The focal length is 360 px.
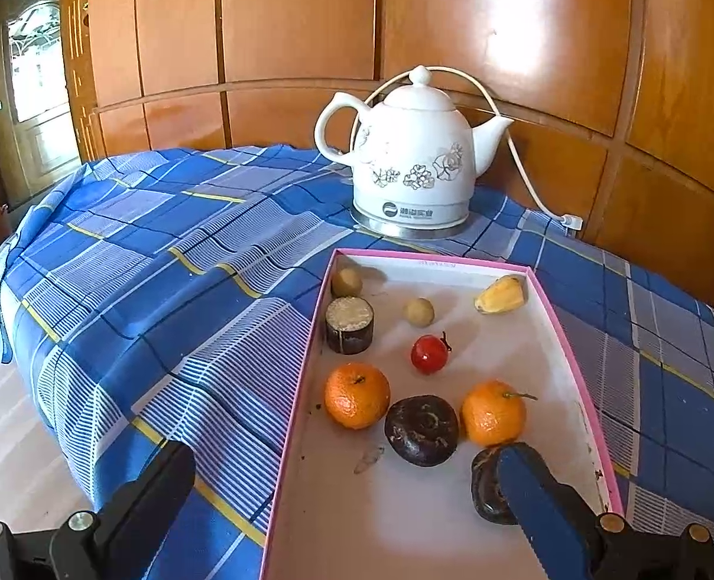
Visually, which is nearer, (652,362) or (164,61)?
(652,362)

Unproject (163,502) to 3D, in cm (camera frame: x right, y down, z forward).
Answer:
(-5.0, 5.3, 7.1)

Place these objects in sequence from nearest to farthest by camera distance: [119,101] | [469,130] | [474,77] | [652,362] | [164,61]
[652,362] < [469,130] < [474,77] < [164,61] < [119,101]

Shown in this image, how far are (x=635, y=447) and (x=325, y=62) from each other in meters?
0.70

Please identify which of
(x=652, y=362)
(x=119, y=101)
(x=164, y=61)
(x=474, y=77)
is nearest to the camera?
(x=652, y=362)

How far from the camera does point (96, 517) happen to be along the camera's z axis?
54 millimetres

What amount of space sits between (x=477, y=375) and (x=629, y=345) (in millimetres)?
196

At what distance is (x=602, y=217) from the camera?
0.46 metres

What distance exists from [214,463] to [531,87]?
57.7 cm

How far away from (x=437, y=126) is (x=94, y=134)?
1409 millimetres

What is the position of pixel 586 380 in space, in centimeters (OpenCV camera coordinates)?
(19.4, 7.0, 25.5)

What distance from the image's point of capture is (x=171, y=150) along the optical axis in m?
0.76

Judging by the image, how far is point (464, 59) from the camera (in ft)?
1.49

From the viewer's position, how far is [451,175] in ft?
1.25

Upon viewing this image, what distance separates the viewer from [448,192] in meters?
0.39

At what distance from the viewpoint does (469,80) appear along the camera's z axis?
465 mm

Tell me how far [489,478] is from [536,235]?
0.38m

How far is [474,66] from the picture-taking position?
1.478ft

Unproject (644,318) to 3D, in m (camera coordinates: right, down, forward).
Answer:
(0.344, 0.020, 0.333)

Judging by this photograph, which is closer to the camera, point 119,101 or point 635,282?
point 635,282

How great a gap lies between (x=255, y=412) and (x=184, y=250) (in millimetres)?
234

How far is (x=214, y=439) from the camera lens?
19.3 cm
